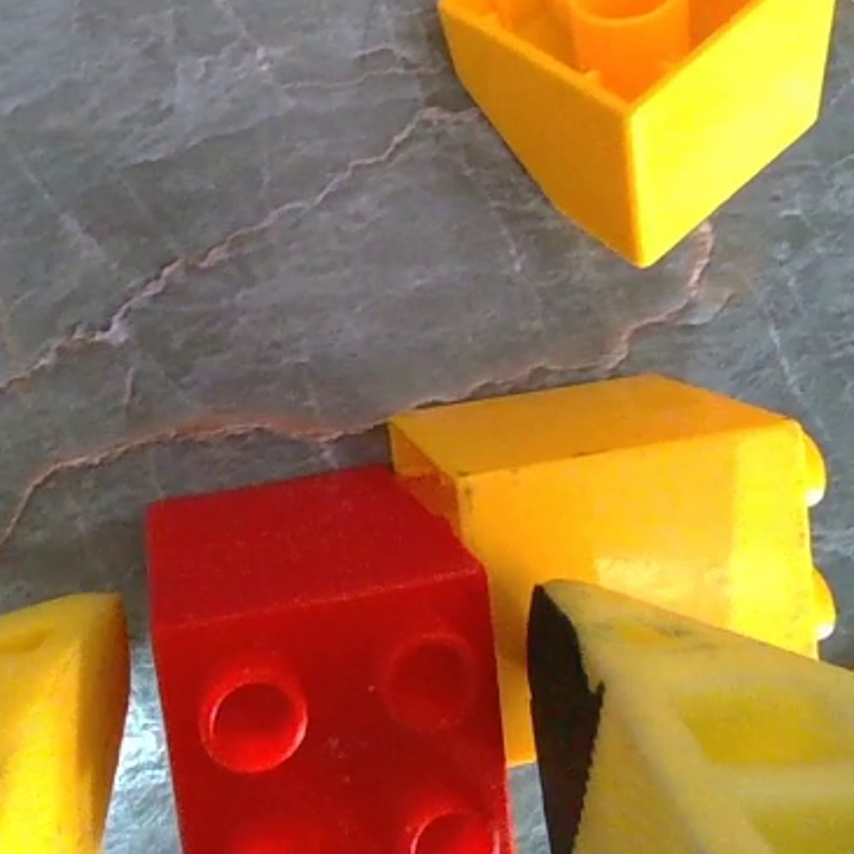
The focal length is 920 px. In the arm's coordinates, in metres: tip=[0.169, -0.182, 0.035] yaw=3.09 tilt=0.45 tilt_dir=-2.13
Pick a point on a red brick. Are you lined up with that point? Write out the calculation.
Red brick: pixel (309, 621)
Spot straight below the gripper: (319, 635)
Gap right in the picture ≈ -0.003 m
Gap up in the picture ≈ 0.006 m
Picture right, in the arm's axes = (cos(yaw), sin(yaw)) = (cos(3.09), sin(3.09)) = (-0.999, 0.052)
Picture up, in the arm's axes = (-sin(yaw), cos(yaw)) = (-0.052, -0.999)
Move = gap right × picture right + gap up × picture up = -0.003 × (-0.999, 0.052) + 0.006 × (-0.052, -0.999) = (0.003, -0.006) m
Goal = tip + move = (0.169, -0.182) + (0.003, -0.006) = (0.172, -0.188) m
Length of the move = √(0.003² + (-0.006)²) = 0.007 m
Lined up (within 0.02 m)? 0.007 < 0.02, so yes
